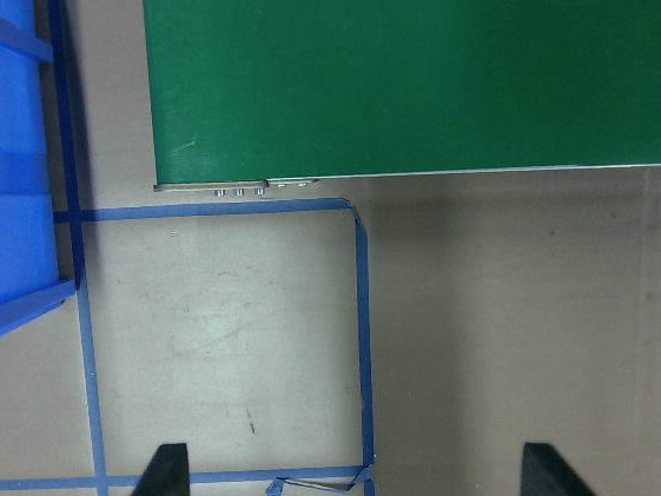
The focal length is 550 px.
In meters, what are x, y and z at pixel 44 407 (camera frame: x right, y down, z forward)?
(-0.252, 0.140, 0.473)

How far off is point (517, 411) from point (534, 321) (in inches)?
3.26

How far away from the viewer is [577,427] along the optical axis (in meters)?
0.487

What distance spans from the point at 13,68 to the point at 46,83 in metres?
0.046

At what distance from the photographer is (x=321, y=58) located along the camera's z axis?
377 millimetres

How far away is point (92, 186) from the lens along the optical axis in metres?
0.452

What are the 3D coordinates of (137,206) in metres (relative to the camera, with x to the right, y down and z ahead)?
(-0.162, -0.035, 0.455)

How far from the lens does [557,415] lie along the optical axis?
48.5cm

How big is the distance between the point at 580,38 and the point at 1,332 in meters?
0.439

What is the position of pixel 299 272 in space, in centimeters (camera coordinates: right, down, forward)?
(-2.6, 2.1, 46.5)

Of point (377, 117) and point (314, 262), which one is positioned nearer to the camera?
point (377, 117)

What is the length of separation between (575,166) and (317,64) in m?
0.194

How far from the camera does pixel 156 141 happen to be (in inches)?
14.97

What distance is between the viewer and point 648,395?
485 mm

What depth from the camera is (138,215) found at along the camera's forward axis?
1.495ft

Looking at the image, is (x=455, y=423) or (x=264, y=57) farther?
(x=455, y=423)

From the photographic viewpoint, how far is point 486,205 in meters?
0.462

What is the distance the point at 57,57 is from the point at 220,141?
0.175 meters

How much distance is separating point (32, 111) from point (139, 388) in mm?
244

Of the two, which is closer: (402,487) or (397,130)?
(397,130)

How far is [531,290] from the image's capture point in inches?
18.55
